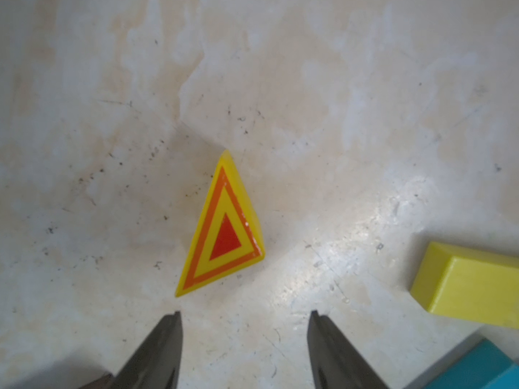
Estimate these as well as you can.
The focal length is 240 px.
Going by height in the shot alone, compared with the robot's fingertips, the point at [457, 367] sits lower.
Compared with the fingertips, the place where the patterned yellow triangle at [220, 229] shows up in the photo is higher.
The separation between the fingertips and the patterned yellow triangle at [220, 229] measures 4 centimeters.
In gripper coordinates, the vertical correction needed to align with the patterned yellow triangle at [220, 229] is 4 centimeters up.
